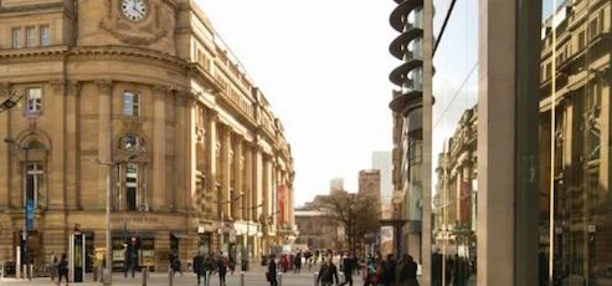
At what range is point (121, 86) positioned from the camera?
67029mm

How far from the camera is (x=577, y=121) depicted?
9792mm

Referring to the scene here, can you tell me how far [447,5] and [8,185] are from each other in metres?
53.0

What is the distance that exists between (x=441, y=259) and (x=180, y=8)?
5272 cm

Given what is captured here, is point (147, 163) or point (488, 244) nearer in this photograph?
point (488, 244)

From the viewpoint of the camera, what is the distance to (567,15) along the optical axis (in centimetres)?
1022

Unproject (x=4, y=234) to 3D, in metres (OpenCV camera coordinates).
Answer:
(-22.05, 6.69, 66.90)

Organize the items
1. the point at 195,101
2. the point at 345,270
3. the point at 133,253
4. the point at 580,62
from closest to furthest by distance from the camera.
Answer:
the point at 580,62
the point at 345,270
the point at 133,253
the point at 195,101

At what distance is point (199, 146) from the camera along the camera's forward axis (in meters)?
76.1

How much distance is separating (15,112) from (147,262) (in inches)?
589

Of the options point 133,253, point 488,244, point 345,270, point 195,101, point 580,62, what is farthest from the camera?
point 195,101

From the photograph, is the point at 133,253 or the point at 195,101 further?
the point at 195,101

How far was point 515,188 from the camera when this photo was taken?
494 inches

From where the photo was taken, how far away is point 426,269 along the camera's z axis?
82.8 feet

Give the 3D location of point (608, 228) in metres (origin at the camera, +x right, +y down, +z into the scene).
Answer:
(2.73, 0.76, 8.68)

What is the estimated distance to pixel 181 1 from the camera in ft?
232

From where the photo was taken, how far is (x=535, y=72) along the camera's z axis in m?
11.9

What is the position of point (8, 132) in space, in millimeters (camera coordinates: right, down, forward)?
(-22002, -753, 67287)

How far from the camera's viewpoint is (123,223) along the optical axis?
66356 millimetres

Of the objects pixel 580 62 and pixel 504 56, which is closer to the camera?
pixel 580 62

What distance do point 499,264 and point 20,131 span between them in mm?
59874

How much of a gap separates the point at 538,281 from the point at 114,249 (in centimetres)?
5802

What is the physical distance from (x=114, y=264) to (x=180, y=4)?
66.3 ft
